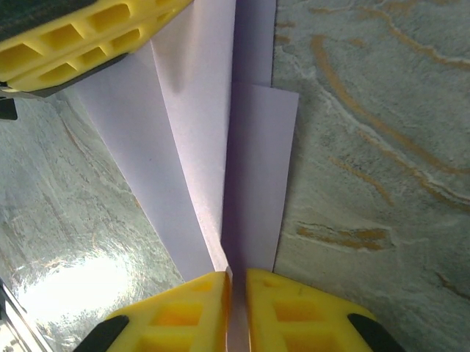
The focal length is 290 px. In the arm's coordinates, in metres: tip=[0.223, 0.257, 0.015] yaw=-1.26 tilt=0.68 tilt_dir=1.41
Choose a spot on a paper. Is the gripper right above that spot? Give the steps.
Paper: pixel (253, 42)
Going straight down, the gripper lands at: (242, 282)
Error right in the picture ≈ 0.007 m
Error up in the picture ≈ 0.073 m
Picture right, in the arm's axes = (cos(yaw), sin(yaw)) = (cos(-1.26), sin(-1.26)) = (0.306, -0.952)
Picture up, in the arm's axes = (-sin(yaw), cos(yaw)) = (0.952, 0.306)
Move = error right × picture right + error up × picture up = 0.007 × (0.306, -0.952) + 0.073 × (0.952, 0.306) = (0.072, 0.016) m
Goal = tip + move = (0.223, 0.257) + (0.072, 0.016) = (0.295, 0.273) m
Distance to move = √(0.072² + 0.016²) = 0.074 m
Lined up (within 0.02 m)? 0.074 ≥ 0.02, so no
